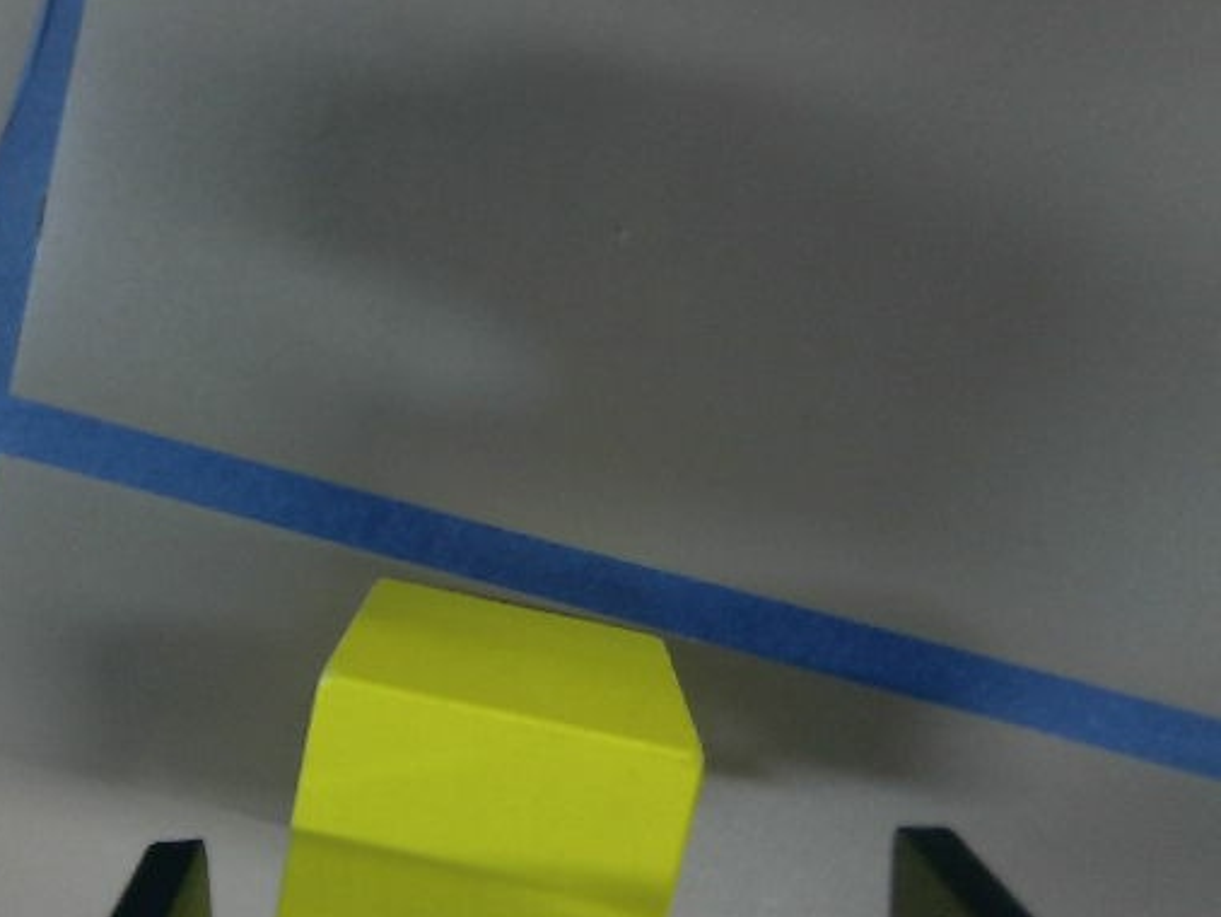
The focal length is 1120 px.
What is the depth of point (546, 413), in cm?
18.5
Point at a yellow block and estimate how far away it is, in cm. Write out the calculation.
Position in the image: (486, 828)
Edge pixels: (296, 794), (680, 871)
Span in the image = sqrt((680 - 296)**2 + (871 - 794)**2) = 392 px
Real span ~ 4.9 cm
Depth = focal length * real span / span in the image = 1120 * 4.9 / 392 = 14.0 cm
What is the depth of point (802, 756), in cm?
18.9
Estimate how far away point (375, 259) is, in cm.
18.3
